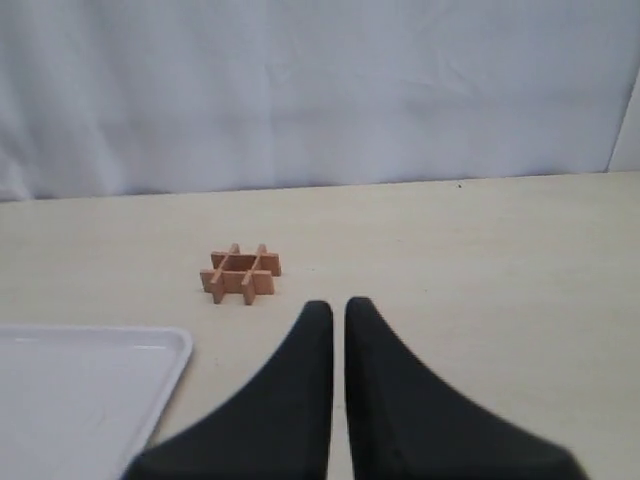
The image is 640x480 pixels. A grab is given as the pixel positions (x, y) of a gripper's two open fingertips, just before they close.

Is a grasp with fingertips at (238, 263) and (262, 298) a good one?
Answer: No

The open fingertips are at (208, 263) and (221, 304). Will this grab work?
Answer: Yes

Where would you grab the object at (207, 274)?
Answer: [[199, 286], [284, 268]]

